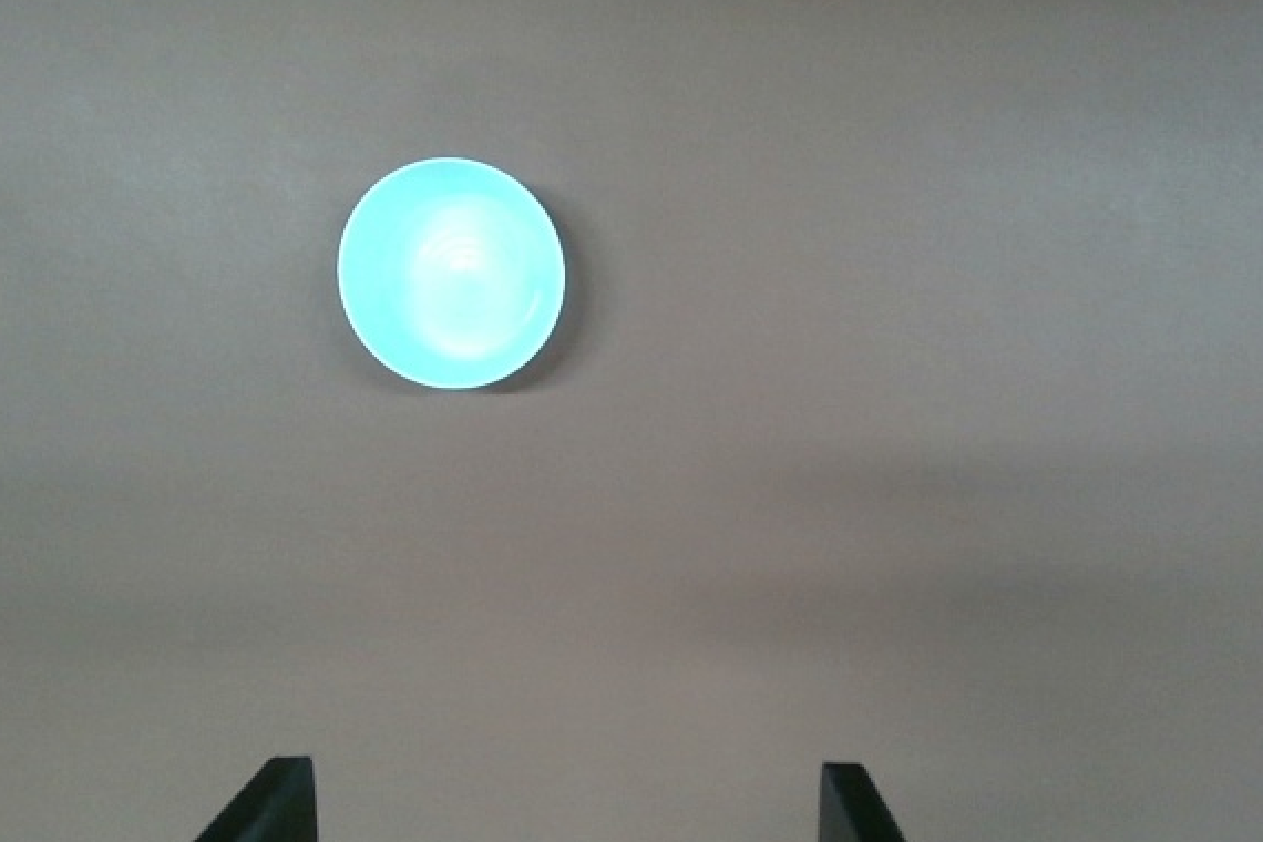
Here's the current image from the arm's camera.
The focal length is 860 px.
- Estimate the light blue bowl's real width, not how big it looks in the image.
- The light blue bowl: about 12.2 centimetres.
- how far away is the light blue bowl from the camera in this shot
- About 48.6 centimetres.
